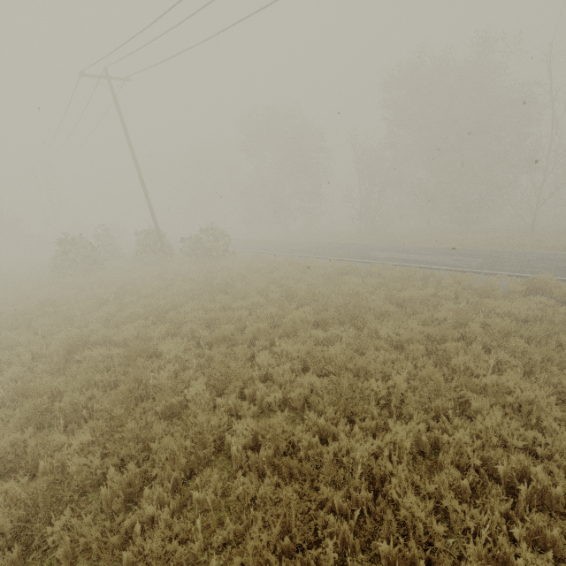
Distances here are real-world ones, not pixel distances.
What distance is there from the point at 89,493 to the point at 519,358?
27.0 ft

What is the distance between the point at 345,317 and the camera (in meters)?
8.75

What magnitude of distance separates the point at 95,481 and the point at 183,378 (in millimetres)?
2241

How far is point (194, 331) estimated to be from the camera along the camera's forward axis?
28.5 feet

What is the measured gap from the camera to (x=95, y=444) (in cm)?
456

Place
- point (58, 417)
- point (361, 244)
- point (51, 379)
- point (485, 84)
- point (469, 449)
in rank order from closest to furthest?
point (469, 449), point (58, 417), point (51, 379), point (361, 244), point (485, 84)

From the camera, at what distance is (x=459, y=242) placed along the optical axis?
2178 cm

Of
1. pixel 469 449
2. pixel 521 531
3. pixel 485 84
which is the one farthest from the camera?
pixel 485 84

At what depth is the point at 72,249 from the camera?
17000 mm

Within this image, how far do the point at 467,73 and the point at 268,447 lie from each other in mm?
34489

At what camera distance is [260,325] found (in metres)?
7.66

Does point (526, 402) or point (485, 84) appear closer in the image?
point (526, 402)

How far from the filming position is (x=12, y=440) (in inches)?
171

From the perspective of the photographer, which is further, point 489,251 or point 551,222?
point 551,222

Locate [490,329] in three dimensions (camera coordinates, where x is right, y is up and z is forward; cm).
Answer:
(544, -122, 742)

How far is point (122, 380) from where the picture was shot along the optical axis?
20.5 feet

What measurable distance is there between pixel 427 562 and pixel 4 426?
6.64 meters

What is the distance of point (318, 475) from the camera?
13.3ft

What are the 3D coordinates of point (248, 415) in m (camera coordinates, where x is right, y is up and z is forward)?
(-0.63, -2.38, 5.09)

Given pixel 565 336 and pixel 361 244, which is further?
pixel 361 244

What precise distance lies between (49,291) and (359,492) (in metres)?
17.3
